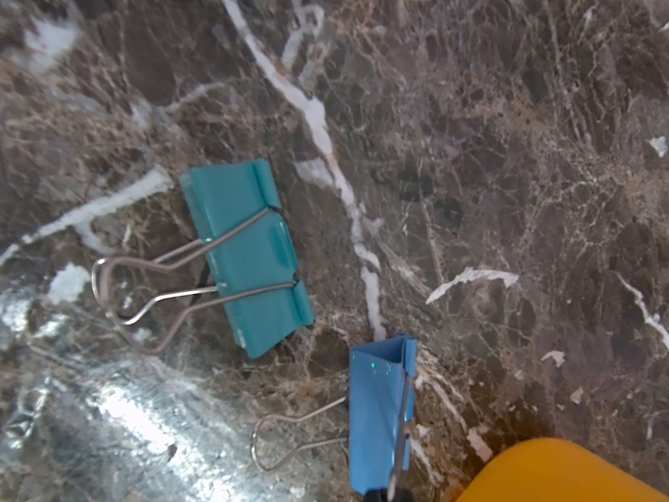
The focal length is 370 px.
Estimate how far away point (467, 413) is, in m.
0.159
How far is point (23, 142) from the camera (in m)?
0.100
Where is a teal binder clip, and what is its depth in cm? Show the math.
Location: (244, 243)
Edge pixels: (98, 301), (291, 243)
Size in pixels = √((291 - 98)² + (301 - 243)²) = 202 px
Actual size ≈ 5.9 cm
Distance from the camera = focal length · actual size / size in pixels = 370 · 5.9 / 202 = 10.8 cm
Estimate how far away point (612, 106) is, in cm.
15.6
